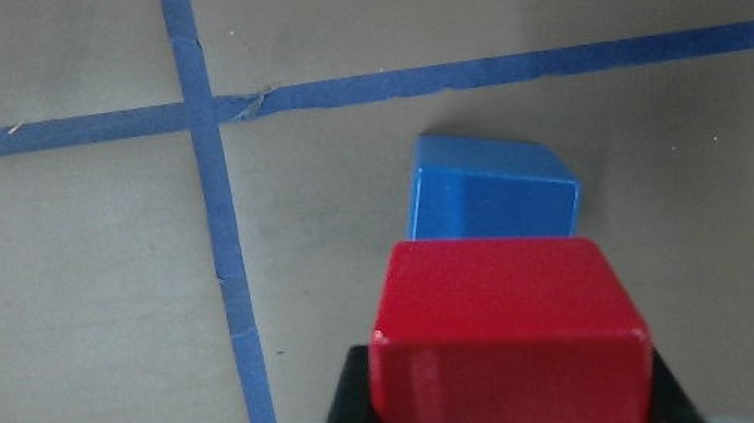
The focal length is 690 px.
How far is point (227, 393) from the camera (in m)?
0.26
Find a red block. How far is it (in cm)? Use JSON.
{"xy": [510, 350], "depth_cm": 12.6}
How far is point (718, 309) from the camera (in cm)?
26.6
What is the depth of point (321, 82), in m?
0.24
